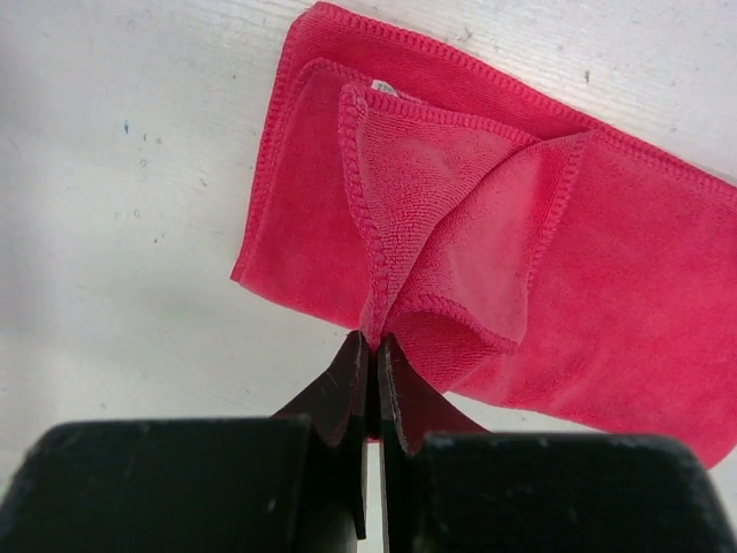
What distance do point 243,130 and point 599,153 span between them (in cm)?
17.9

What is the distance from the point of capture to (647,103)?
0.697 ft

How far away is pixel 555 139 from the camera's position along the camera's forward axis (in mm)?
216

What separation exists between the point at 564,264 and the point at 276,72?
17.4 centimetres

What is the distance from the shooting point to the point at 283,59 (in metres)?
0.213

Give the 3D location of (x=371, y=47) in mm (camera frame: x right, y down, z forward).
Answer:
(-3, -109, 208)

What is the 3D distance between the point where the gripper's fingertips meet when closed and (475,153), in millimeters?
104

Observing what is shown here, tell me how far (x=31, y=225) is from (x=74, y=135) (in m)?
0.067

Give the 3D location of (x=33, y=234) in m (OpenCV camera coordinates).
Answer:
(-0.207, -0.030, 0.270)

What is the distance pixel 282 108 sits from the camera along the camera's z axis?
0.223 meters

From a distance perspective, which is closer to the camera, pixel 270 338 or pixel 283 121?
pixel 283 121

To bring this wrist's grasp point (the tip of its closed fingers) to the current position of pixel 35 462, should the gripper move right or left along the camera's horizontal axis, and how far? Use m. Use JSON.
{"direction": "left", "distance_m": 0.023}

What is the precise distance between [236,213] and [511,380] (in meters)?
0.182

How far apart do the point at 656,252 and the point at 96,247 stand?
317mm

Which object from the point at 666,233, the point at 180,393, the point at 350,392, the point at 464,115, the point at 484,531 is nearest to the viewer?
the point at 484,531

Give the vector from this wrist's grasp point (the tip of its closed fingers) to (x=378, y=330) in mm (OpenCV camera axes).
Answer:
(2, -4, -15)

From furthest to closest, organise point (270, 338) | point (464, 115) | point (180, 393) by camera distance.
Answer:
point (180, 393), point (270, 338), point (464, 115)

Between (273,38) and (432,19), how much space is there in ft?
0.247

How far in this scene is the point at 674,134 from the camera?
0.712 feet

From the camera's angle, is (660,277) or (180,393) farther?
(180,393)

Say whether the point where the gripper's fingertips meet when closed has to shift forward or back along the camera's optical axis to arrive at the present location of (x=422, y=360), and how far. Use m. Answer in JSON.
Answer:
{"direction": "forward", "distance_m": 0.032}

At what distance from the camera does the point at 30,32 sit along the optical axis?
0.222 metres

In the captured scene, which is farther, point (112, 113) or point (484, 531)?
point (112, 113)

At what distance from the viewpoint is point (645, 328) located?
0.249 m

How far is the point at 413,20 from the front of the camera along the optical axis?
0.206 metres

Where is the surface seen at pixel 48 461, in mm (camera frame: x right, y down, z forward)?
(-24, 13, 32)

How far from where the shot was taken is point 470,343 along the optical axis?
0.626 feet
